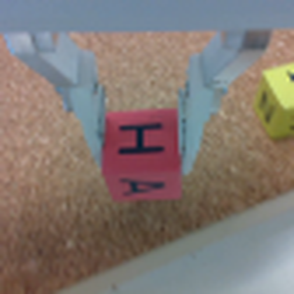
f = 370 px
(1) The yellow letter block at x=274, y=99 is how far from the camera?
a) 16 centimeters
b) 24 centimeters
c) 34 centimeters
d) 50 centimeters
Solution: b) 24 centimeters
